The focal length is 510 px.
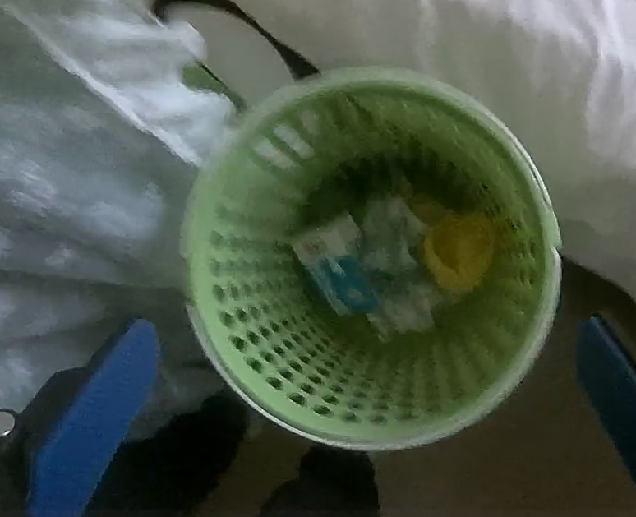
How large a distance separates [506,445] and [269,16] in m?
0.785

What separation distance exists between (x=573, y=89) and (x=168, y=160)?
1.023 feet

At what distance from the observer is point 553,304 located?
0.311 metres

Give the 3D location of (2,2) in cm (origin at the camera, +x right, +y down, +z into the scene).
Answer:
(-17.1, -12.4, 20.3)

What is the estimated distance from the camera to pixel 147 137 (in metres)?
0.338

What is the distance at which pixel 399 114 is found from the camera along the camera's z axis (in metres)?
0.386

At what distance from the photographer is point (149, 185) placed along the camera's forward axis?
0.376 metres

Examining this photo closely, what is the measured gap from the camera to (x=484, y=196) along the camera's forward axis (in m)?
0.451

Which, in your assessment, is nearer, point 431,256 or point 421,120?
point 421,120

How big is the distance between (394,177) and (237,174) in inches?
8.53

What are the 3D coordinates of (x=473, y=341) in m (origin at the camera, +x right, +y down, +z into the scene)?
(0.135, 0.076, 0.429)

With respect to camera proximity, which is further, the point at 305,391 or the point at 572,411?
the point at 572,411

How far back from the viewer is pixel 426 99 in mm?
336

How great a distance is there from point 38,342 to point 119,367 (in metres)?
0.447

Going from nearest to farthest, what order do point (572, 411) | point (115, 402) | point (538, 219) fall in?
point (115, 402) → point (538, 219) → point (572, 411)

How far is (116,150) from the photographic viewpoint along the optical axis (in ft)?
1.088

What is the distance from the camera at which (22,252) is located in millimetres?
330

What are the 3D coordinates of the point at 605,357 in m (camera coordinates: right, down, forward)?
(0.059, 0.023, 0.093)

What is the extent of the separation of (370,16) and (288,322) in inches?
11.67

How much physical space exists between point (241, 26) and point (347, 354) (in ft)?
1.195

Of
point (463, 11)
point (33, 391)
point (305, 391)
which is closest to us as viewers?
point (463, 11)

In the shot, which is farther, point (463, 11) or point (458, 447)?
point (458, 447)

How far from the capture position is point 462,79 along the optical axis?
37.3 centimetres
